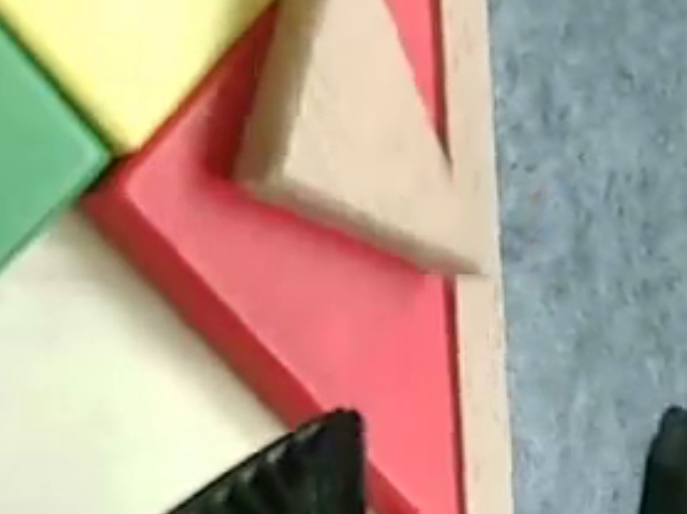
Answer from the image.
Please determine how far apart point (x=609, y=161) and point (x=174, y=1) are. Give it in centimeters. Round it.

10 cm.

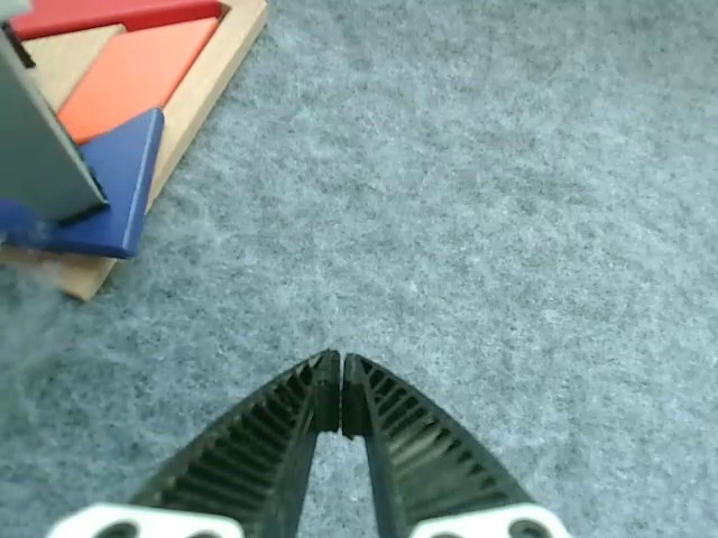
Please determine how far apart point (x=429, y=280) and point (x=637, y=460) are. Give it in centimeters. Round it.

9 cm.

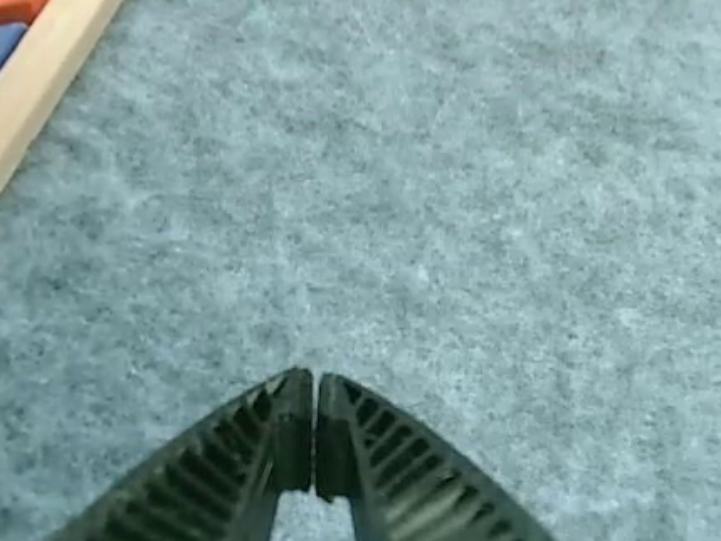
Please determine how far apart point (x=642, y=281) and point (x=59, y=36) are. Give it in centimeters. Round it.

14 cm.

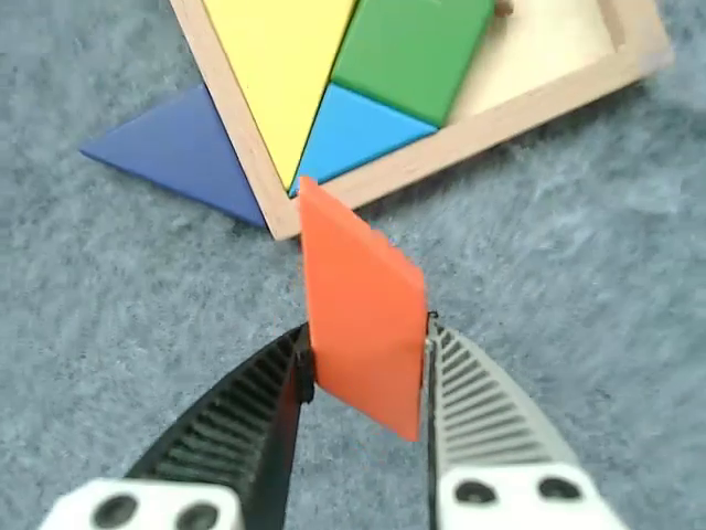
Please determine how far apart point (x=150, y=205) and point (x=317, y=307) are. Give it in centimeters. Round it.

8 cm.

